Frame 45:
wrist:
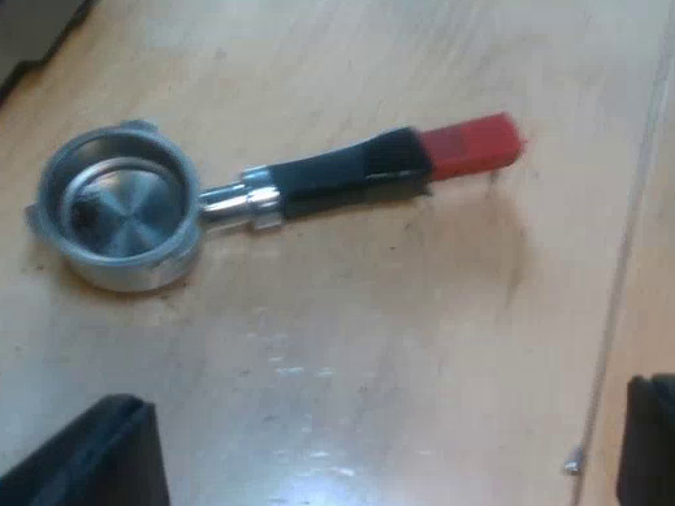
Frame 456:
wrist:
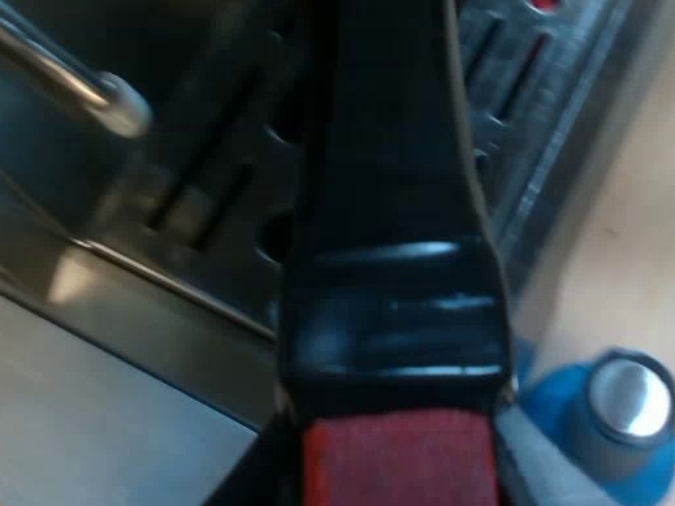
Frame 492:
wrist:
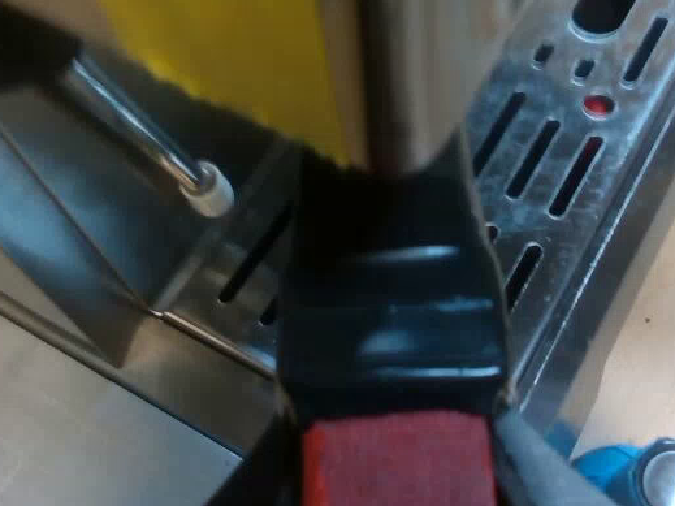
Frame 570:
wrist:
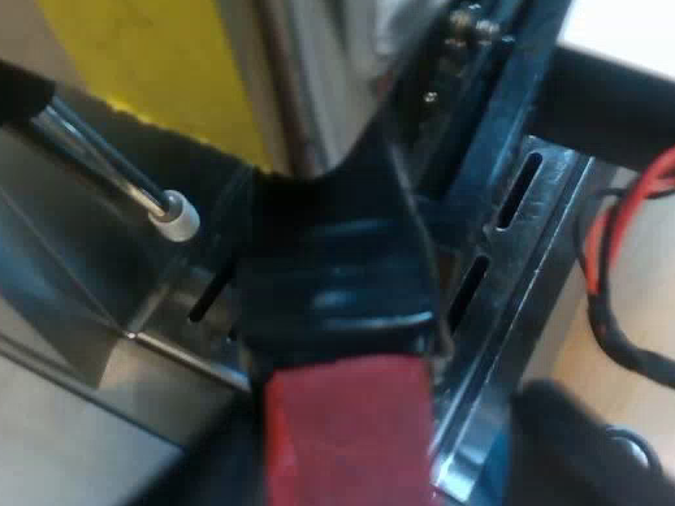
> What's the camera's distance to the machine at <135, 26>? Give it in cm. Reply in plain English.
Maybe 8 centimeters.
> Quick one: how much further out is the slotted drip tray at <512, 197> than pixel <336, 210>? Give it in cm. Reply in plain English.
Just about 18 centimeters.
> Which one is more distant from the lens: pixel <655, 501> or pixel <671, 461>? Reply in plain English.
The more distant is pixel <671, 461>.
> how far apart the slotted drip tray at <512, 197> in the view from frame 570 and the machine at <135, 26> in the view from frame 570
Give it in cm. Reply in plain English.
It comes to 22 centimeters.
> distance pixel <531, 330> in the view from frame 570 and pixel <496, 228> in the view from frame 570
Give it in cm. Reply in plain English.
~4 centimeters
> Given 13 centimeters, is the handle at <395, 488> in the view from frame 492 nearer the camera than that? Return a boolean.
True
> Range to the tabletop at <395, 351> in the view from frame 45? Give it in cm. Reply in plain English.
Its depth is about 33 centimeters.
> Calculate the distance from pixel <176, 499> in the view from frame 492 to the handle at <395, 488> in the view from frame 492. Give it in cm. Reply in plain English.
About 17 centimeters.
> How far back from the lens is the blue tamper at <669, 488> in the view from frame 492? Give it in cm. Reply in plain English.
Roughly 20 centimeters from the viewpoint.
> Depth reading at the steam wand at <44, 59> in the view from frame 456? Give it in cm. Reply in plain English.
19 centimeters or so.
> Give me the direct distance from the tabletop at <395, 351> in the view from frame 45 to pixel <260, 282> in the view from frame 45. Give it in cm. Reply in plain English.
My estimate is 6 centimeters.
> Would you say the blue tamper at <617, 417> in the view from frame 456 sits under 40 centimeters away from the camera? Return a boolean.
True
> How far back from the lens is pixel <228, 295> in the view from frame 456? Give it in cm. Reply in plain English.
22 centimeters.
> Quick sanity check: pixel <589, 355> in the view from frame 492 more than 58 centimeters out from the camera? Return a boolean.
False
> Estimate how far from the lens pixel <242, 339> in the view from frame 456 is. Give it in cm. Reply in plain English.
It's 22 centimeters away.
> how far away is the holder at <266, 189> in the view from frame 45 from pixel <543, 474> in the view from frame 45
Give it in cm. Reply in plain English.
It comes to 16 centimeters.
